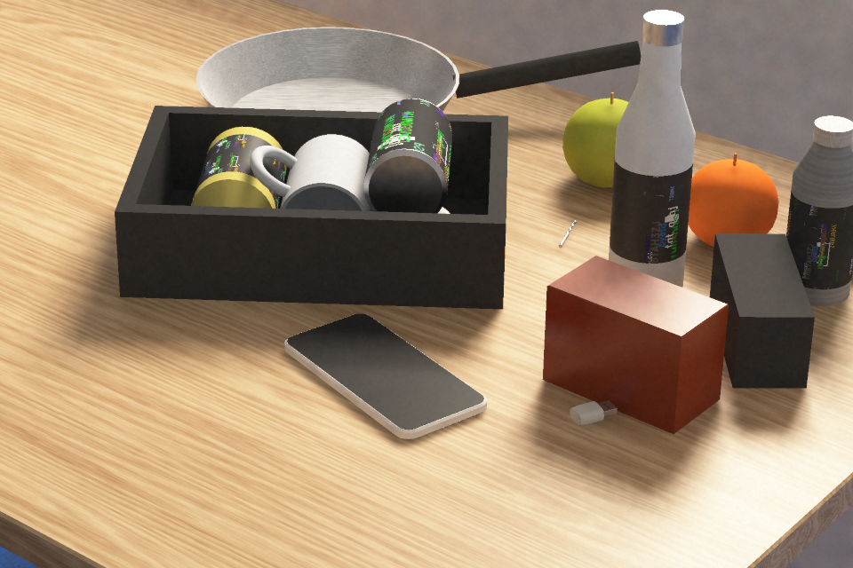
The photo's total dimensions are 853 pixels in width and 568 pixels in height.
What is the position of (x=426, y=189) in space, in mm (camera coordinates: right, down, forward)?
(0, -74, 1670)

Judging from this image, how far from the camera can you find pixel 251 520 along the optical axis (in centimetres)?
140.5

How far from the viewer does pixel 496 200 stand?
1.657 metres

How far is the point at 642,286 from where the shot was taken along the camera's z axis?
1.527 meters

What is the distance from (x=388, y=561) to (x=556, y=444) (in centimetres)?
18.1

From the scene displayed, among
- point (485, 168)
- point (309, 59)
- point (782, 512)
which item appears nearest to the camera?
point (782, 512)

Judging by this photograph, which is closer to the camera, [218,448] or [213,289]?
[218,448]

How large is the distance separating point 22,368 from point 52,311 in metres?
0.086

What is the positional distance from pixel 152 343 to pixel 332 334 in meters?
0.136

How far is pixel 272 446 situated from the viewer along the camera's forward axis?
4.866ft

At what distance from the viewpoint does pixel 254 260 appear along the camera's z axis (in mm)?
1647

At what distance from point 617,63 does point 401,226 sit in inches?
15.79

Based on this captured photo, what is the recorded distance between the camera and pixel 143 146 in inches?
68.28

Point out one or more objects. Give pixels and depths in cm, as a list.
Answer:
- box [634, 343]: 149.4 cm
- block [762, 311]: 153.8 cm

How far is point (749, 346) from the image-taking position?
1542 millimetres

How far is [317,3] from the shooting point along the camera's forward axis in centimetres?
250.2

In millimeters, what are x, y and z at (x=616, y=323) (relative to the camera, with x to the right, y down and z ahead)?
(133, 28, 1498)
